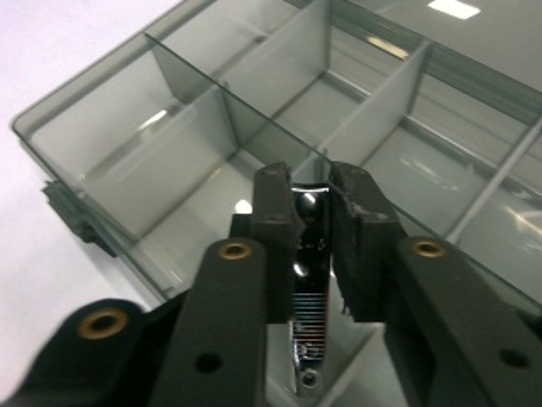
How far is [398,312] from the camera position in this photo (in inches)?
2.87

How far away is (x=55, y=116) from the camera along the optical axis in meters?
0.144

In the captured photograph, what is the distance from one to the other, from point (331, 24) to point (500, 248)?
0.117 metres

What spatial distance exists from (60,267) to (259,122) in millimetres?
104

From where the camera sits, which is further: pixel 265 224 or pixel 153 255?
pixel 153 255

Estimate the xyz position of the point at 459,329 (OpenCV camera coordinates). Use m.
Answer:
(0.027, 0.018, 0.052)

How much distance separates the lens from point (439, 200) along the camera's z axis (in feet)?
0.492

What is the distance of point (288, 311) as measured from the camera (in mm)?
82

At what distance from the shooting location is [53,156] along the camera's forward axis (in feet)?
0.504

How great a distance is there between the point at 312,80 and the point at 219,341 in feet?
0.516

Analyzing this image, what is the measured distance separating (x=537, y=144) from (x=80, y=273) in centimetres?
20.2

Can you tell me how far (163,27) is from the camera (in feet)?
0.524

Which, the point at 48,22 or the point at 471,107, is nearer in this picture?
the point at 471,107

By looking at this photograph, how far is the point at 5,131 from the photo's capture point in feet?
0.650

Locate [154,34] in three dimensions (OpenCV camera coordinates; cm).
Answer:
(-4.9, -7.2, 15.8)

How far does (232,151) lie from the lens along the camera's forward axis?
0.552 feet

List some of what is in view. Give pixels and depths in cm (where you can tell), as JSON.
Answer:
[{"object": "box", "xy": [197, 94]}, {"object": "shiny metal nail clipper", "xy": [309, 282], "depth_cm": 9.5}]

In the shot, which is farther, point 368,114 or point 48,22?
point 48,22
